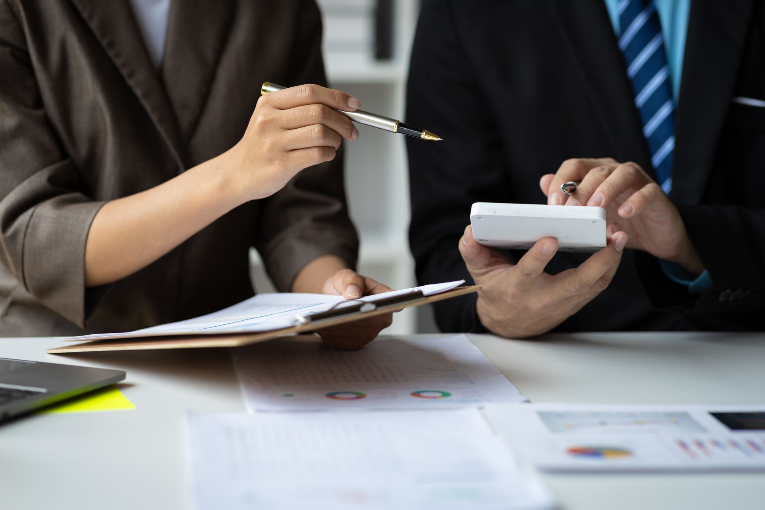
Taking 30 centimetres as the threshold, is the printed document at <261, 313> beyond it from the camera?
Yes
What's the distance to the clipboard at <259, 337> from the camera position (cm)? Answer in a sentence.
The camera is 63.5 centimetres from the clipboard at <259, 337>.
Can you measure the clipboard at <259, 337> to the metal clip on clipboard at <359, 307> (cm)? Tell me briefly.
Looks like 7.5 centimetres.
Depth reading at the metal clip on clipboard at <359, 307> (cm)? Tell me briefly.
Estimated at 67.5 centimetres.
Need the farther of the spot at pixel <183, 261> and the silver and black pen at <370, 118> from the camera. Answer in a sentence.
That's the spot at pixel <183, 261>.
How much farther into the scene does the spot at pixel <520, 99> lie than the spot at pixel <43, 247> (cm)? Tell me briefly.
22.1 centimetres, approximately.
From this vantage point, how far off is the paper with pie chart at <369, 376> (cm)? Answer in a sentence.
Its depth is about 73.6 centimetres.
